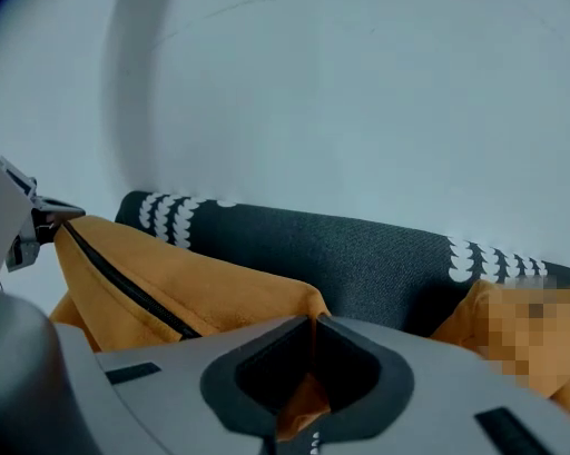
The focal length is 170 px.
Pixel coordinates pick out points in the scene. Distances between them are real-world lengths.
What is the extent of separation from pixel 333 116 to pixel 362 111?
0.033 meters

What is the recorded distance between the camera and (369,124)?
6.23 inches

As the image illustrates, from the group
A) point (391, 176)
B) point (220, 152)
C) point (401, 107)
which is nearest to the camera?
point (401, 107)

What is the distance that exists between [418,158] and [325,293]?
22.2 cm

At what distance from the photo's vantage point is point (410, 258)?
18.9 centimetres

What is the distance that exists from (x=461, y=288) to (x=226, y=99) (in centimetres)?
43.4

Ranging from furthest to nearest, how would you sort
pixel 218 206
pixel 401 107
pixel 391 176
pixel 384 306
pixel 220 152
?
pixel 218 206, pixel 220 152, pixel 384 306, pixel 391 176, pixel 401 107

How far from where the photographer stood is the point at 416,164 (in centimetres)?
16.0

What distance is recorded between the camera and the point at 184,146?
0.849 feet

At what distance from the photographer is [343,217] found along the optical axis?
231 millimetres

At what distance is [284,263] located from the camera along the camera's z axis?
0.240 meters

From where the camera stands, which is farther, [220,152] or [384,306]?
[220,152]

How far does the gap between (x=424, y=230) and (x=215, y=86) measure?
362 mm

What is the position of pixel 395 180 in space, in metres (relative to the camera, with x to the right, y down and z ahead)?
(0.140, -0.062, 0.182)

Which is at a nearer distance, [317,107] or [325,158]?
[317,107]

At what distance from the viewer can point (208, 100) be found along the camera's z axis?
201mm

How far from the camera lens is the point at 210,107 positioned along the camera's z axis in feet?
0.675

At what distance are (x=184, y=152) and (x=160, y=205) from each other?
0.128 m

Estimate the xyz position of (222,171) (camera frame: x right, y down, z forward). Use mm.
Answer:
(-104, -90, 264)

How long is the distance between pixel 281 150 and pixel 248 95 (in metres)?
0.084

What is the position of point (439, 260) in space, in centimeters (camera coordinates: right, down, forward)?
(21.6, 4.7, 17.5)

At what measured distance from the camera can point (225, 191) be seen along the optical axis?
0.285 meters

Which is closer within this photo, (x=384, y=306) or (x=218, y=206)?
(x=384, y=306)
